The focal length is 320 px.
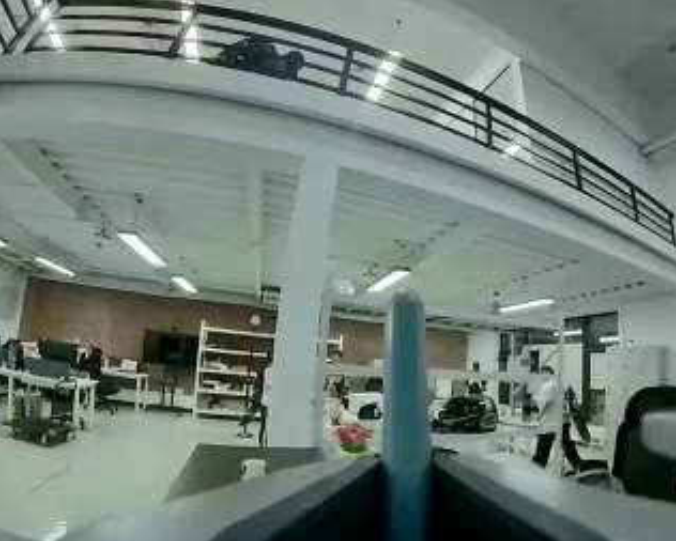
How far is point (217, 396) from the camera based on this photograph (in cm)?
582.2

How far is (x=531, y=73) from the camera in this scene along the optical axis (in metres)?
3.219

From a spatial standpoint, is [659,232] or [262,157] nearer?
[262,157]

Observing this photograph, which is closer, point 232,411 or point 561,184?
point 561,184

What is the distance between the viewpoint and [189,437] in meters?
4.235

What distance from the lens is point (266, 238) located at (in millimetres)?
3973

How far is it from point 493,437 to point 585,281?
11.706 ft

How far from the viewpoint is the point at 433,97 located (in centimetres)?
258.5

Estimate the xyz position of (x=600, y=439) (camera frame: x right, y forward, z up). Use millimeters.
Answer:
(4204, 3737, -2755)

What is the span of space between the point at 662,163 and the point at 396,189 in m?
5.421

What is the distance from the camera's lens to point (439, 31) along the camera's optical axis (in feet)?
12.795

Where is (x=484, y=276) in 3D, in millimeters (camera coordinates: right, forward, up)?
(2108, 4349, -67)

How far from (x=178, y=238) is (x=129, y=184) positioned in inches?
52.73

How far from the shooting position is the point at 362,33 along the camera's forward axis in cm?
426.9

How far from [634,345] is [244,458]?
17.297 ft

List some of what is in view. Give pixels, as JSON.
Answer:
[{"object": "knife", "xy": [405, 439]}]

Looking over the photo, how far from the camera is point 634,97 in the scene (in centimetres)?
356.5

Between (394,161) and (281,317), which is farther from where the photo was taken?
(394,161)
